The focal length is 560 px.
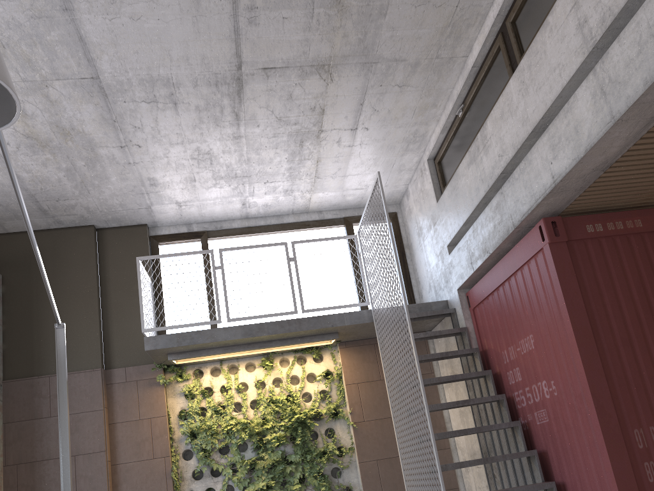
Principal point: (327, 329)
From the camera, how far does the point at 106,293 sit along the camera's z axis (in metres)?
7.39

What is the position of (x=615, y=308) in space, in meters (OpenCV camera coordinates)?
(2.39, -0.18, 4.64)

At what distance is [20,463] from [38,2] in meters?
4.90

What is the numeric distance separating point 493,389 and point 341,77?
140 inches

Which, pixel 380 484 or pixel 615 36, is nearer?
pixel 615 36

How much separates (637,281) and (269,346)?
3.96 metres

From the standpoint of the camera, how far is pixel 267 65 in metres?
5.21

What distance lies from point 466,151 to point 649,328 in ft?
8.61

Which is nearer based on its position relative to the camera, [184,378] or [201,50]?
[201,50]

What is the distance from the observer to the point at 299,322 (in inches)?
262

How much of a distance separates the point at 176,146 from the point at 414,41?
274 centimetres

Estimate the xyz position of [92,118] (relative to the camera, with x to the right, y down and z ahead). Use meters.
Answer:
(-2.31, -2.08, 5.53)

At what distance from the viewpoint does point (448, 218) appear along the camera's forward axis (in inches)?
258

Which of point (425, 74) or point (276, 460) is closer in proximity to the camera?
point (425, 74)

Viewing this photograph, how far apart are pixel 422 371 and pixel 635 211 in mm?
3356

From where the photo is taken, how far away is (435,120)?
6476 mm

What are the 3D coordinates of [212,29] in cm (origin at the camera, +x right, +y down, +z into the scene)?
(-96, -252, 471)

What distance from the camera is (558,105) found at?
14.1ft

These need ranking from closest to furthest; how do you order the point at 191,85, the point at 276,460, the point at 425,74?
1. the point at 191,85
2. the point at 425,74
3. the point at 276,460

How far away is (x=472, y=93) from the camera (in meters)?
5.70

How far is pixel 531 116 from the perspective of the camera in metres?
4.55

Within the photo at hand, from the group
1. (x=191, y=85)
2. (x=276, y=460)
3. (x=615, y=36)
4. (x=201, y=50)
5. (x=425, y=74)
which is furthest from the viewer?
(x=276, y=460)

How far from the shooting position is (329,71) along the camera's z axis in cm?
542
